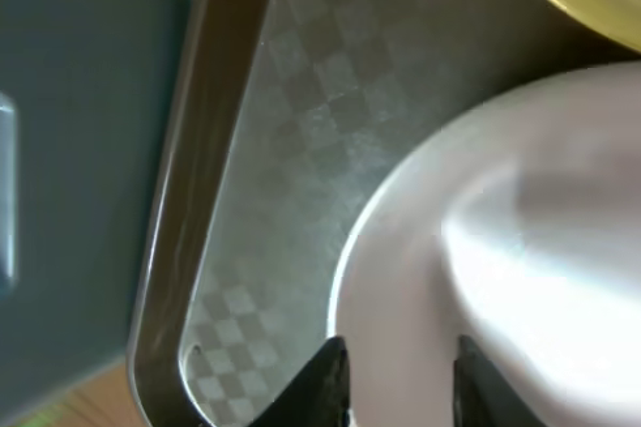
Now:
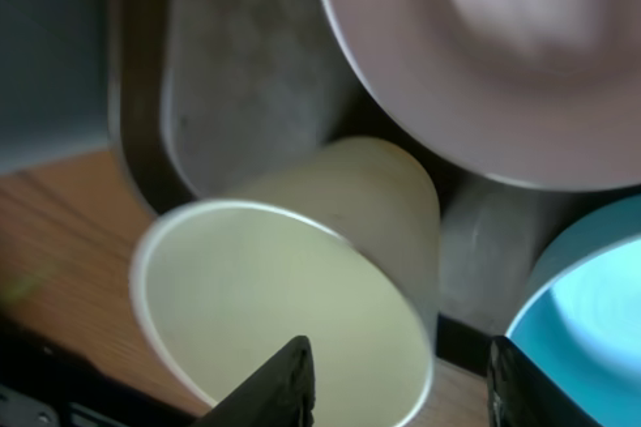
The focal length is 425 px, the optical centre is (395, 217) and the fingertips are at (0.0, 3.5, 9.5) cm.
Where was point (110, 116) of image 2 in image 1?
[130, 347]
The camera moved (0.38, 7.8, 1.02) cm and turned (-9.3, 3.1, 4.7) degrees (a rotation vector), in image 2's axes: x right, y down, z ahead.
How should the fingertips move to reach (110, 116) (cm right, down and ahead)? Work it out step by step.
Match in image 1: (130, 347)
Lens distortion: small
With the camera's turn undone = (130, 347) rotated by (9.3, -3.1, -4.7) degrees = (117, 299)
Parallax in y = 299 - 116 = 183 px
Pixels from centre = 299 - 217 = 82 px
Depth = (focal length * move down - pixels from centre * move ahead) / parallax = (425 * 7.8 - 82 * 1.02) / 183 = (3315 - 83.64) / 183 = 3231.36 / 183 = 17.7 cm
Right of the camera = (x - centre x) * depth / focal length = (110 - 395) * 17.7 / 425 = -11.9 cm
Down from the camera = (y - centre y) * depth / focal length = (116 - 217) * 17.7 / 425 = -4.2 cm
Offset = (right, down, depth) - fingertips = (-11.9, -4.2, 17.7) - (0.0, 3.5, 9.5) = (-11.9, -7.7, 8.2) cm
Would the fingertips close on that exact spot? no
